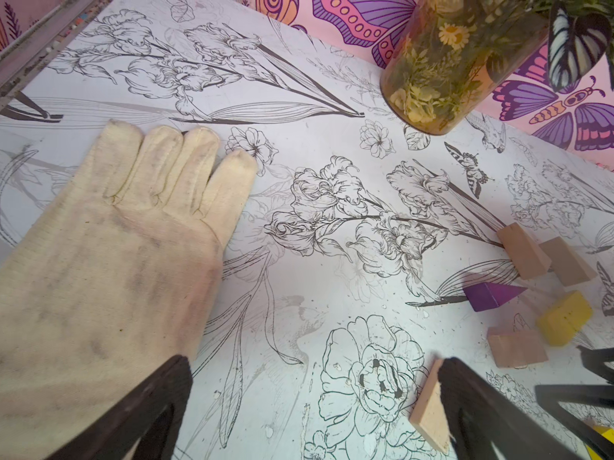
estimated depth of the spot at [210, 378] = 189 millimetres
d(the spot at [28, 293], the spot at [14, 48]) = 321 millimetres
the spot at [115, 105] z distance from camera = 261 millimetres
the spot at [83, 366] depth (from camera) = 169 millimetres
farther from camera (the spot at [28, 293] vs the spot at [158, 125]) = The spot at [158, 125]
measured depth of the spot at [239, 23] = 373 millimetres
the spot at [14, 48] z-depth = 314 millimetres
